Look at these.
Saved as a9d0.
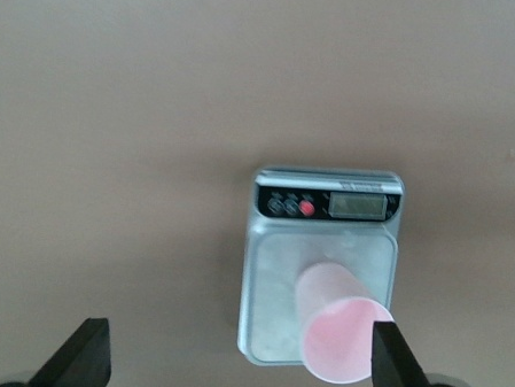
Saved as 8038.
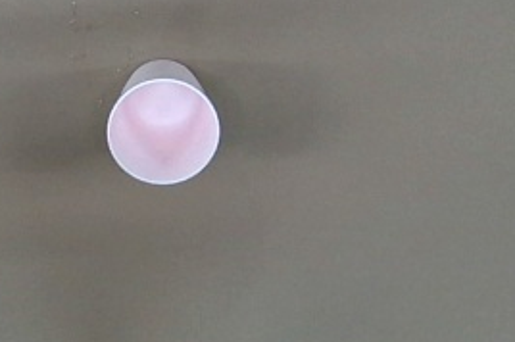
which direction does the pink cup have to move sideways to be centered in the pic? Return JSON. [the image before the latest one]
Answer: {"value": "left"}
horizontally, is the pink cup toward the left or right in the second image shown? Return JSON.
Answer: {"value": "left"}
